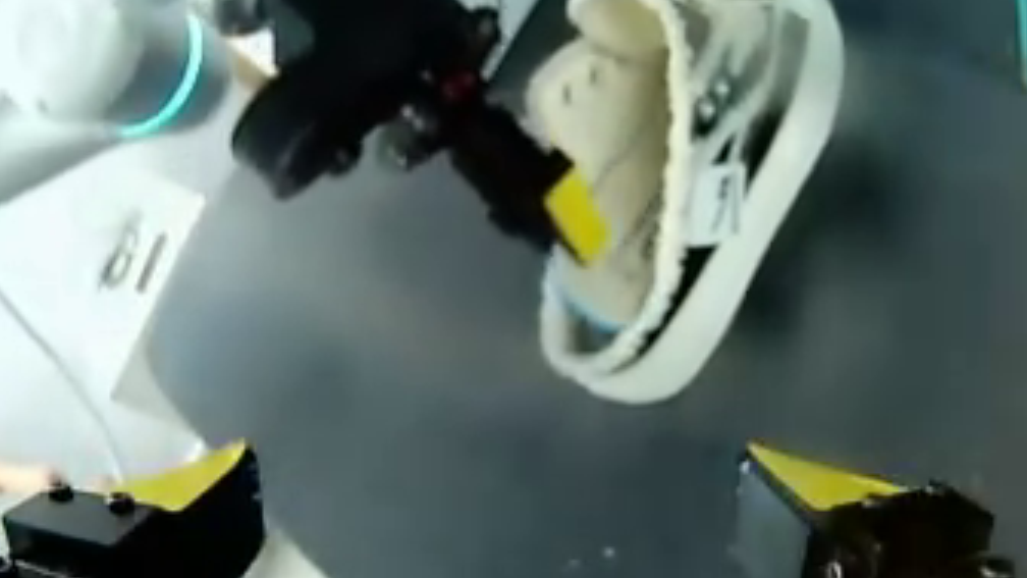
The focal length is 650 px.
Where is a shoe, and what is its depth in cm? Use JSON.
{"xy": [689, 102], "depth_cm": 24.5}
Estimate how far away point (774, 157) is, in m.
0.263
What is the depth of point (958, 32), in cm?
27.5
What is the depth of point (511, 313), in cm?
37.9
